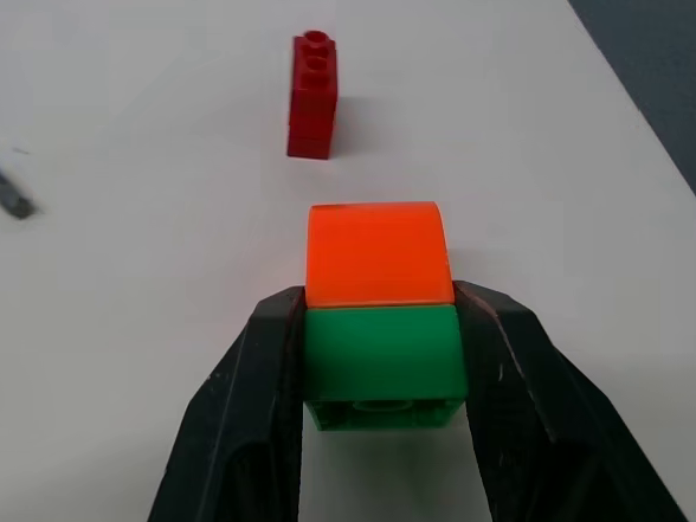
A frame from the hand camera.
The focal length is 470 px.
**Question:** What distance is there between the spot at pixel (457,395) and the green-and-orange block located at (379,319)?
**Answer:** 20 millimetres

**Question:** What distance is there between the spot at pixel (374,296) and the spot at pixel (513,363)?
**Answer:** 32 millimetres

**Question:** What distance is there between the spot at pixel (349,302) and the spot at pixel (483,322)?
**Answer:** 26 millimetres

